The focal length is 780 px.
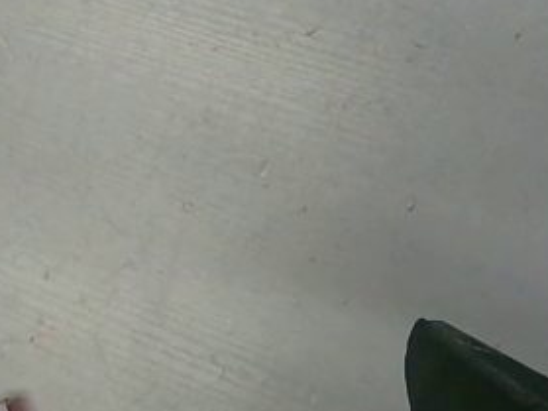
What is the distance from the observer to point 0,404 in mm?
289

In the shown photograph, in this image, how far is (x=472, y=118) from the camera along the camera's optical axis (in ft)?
0.917

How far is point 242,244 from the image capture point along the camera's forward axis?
0.941ft

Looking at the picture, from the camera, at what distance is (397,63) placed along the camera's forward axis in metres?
0.280

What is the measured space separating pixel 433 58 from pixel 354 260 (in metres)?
0.076

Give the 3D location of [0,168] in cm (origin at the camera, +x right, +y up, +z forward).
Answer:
(-10.6, 1.5, 29.2)

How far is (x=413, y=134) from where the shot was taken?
28.1 centimetres

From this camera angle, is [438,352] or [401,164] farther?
[401,164]

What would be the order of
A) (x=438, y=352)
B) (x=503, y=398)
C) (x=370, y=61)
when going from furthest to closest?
(x=370, y=61) → (x=438, y=352) → (x=503, y=398)

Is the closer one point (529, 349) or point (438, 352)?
point (438, 352)

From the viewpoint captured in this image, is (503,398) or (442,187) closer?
(503,398)

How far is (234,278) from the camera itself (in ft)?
0.944

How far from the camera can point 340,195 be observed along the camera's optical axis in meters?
0.284

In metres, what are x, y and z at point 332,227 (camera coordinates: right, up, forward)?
(0.021, -0.008, 0.284)

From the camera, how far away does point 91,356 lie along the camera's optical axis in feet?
0.962

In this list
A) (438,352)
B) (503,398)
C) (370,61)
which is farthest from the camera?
(370,61)

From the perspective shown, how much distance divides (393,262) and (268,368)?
0.199 feet

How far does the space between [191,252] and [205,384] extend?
0.165ft

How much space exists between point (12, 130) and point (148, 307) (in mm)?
86

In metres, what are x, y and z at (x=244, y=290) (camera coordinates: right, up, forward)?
(-0.011, -0.032, 0.288)

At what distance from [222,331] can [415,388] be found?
0.493ft

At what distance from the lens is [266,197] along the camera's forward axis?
0.286 m

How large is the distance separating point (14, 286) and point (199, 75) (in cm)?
10.9
